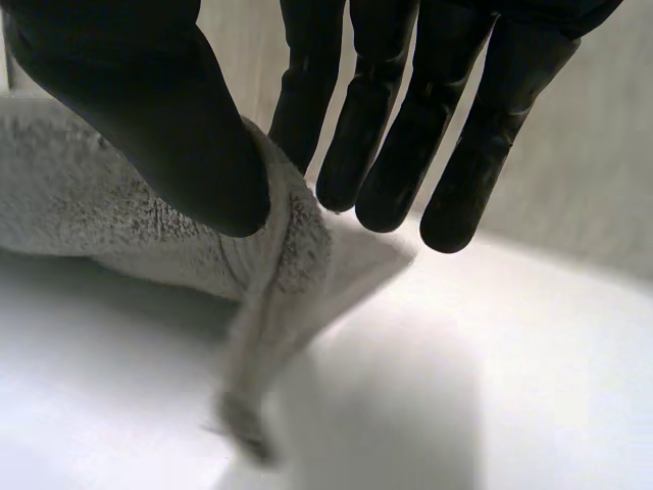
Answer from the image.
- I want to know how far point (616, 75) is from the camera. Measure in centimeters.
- 49.0 centimeters or so.
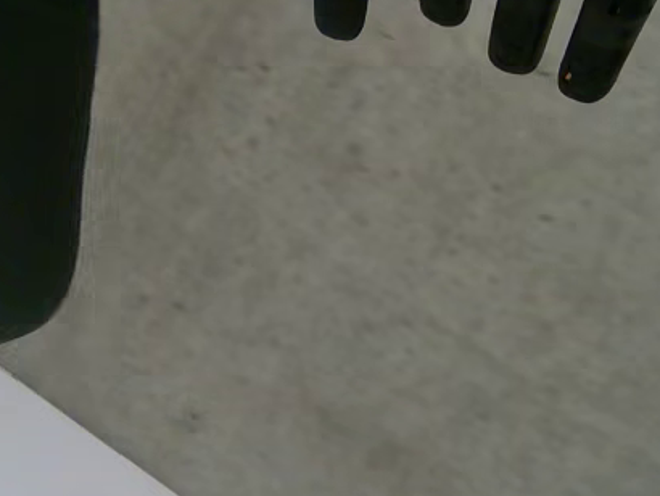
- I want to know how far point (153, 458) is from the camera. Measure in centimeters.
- 66.8 centimeters or so.
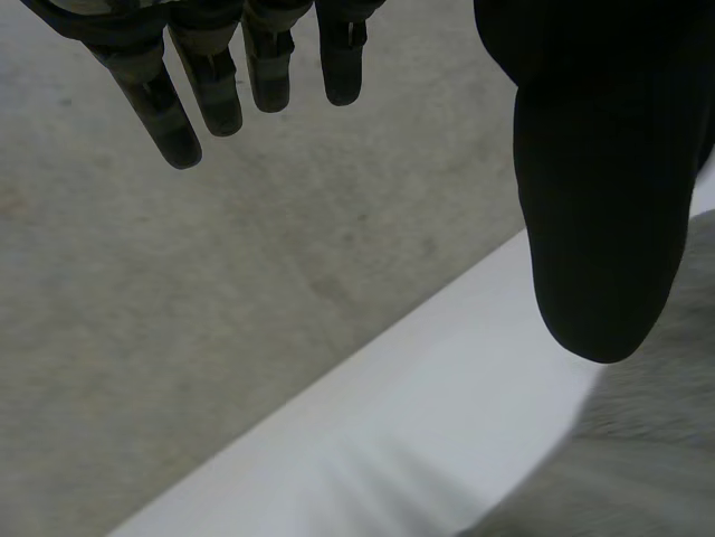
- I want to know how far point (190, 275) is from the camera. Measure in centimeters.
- 59.0 centimeters or so.
